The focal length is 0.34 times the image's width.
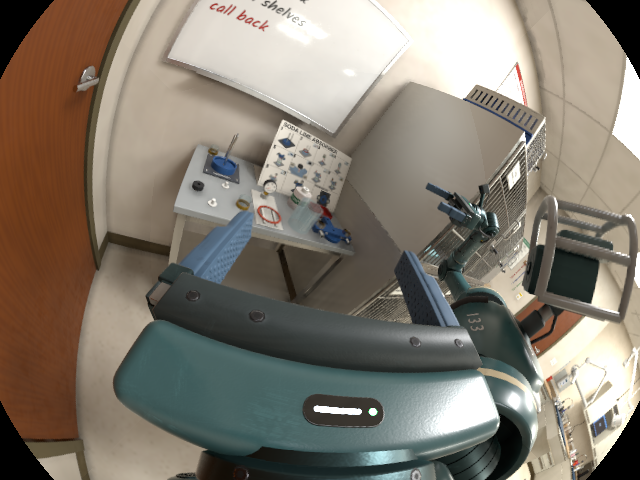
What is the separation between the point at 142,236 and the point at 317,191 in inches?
42.74

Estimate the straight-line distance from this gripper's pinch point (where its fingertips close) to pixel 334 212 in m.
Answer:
0.989

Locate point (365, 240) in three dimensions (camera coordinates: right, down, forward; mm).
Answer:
(198, 2, 924)

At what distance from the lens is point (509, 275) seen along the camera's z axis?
284.1cm

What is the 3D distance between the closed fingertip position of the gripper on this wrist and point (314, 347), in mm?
104

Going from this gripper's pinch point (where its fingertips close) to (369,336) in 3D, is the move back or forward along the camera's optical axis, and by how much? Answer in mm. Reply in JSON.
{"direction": "back", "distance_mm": 93}

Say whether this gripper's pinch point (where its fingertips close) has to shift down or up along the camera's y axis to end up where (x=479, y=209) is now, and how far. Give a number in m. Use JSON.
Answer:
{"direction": "up", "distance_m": 0.084}

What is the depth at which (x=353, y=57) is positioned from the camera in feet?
2.338

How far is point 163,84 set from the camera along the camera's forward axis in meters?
0.547

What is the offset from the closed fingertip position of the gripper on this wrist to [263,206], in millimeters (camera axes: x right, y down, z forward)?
(-201, -118, 568)

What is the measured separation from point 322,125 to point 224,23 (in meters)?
0.662

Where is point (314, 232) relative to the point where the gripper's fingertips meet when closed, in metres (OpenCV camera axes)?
(-0.027, -0.031, 0.665)

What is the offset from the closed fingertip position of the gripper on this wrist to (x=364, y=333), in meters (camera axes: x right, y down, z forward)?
(0.008, 0.026, -0.092)

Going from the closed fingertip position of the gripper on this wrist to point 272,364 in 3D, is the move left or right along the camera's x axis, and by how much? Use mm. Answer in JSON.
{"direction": "left", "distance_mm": 17}

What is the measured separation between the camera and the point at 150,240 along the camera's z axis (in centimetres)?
104.4

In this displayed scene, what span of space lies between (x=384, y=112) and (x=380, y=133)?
14.4cm

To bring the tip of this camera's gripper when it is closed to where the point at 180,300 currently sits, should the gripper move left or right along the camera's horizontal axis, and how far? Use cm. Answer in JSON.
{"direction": "left", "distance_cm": 4.7}
